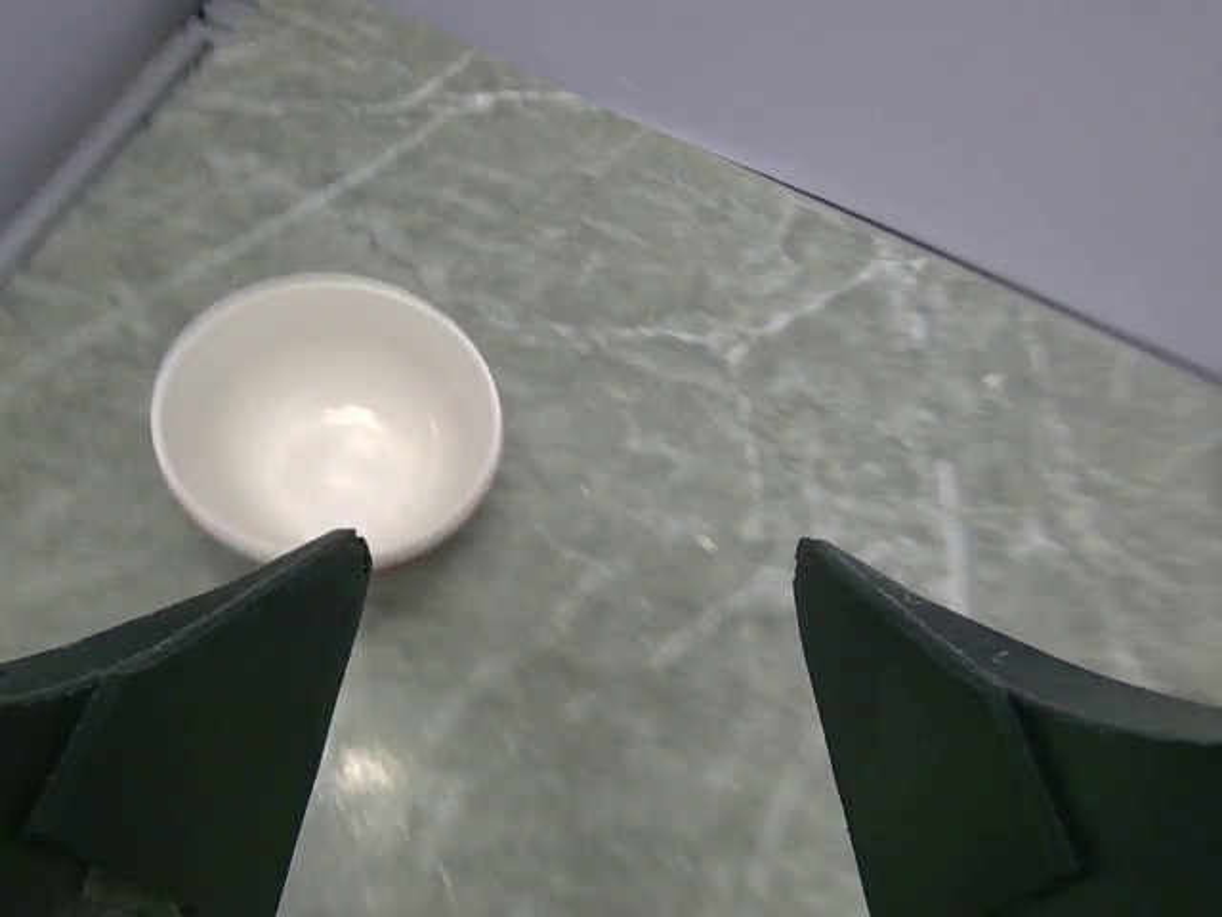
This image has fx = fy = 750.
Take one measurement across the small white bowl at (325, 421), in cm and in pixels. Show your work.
Actual size ≈ 11.6 cm
Edge pixels: (151, 413), (502, 425)
Apparent size = √((502 - 151)² + (425 - 413)²) = 351 px
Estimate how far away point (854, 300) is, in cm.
47.5
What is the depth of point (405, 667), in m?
0.292
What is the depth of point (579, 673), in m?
0.314
